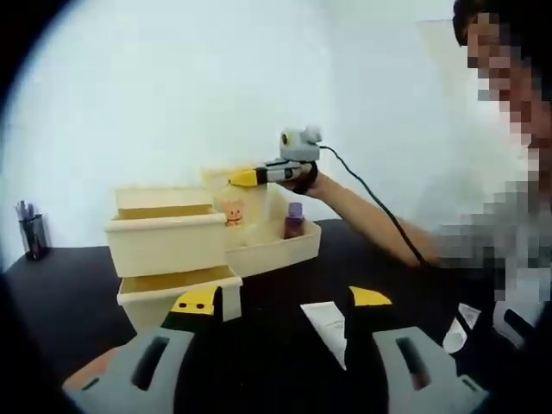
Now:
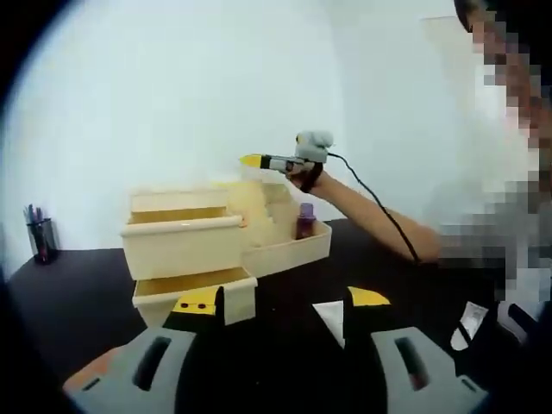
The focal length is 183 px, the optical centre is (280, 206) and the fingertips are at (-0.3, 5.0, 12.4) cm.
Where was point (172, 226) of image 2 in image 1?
[157, 222]
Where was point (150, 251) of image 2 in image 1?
[135, 248]
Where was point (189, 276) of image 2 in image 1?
[173, 274]
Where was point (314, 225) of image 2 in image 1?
[303, 225]
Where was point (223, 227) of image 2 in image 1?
[208, 224]
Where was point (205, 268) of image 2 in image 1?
[190, 266]
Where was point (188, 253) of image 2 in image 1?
[172, 251]
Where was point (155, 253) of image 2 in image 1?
[140, 250]
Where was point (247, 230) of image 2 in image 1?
[233, 229]
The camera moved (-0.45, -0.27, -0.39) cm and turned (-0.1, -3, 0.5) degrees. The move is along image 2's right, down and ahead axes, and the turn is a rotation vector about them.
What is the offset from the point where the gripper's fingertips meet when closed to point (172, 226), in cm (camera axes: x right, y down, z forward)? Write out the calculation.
In image 1: (157, 222)
Lens distortion: too large to triangulate
Depth by eye ≈ 14.7 cm
Right of the camera ≈ -9.9 cm
Down from the camera ≈ 1.8 cm
Offset = (right, down, depth) - fingertips = (-9.9, 1.8, 14.7) - (-0.3, 5.0, 12.4) = (-9.6, -3.2, 2.3) cm
Between the fingers? no
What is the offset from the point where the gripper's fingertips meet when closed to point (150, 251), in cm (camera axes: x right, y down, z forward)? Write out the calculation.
In image 1: (135, 248)
Lens distortion: too large to triangulate
Depth by eye ≈ 13.8 cm
Right of the camera ≈ -12.3 cm
Down from the camera ≈ 4.2 cm
Offset = (right, down, depth) - fingertips = (-12.3, 4.2, 13.8) - (-0.3, 5.0, 12.4) = (-12.0, -0.8, 1.4) cm
Between the fingers? no
